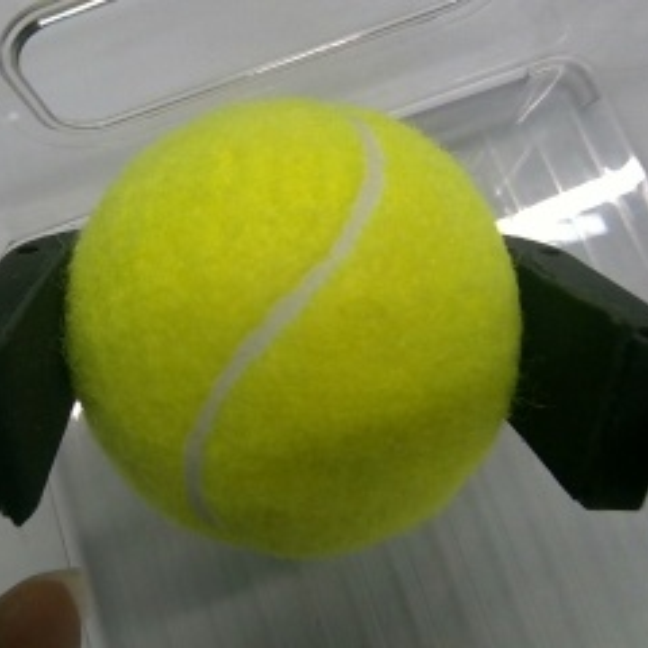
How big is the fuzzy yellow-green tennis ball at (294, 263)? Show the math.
True span ≈ 6.7 cm
Edge pixels: (294, 101), (294, 554)
Span in the image = 554 − 101 = 453 px
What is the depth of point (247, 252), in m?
0.075
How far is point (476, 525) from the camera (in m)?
0.120
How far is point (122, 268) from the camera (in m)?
0.082
